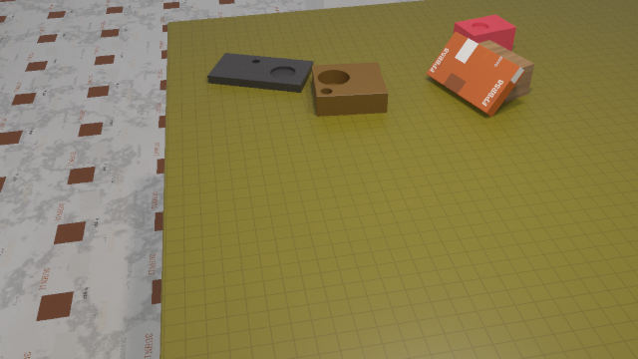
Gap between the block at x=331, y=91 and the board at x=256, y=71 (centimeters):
1.0
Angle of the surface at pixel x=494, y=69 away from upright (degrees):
41
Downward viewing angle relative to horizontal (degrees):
38
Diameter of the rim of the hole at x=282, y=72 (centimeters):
4.0
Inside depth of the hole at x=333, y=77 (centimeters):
2.3
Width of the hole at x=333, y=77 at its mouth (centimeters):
4.7
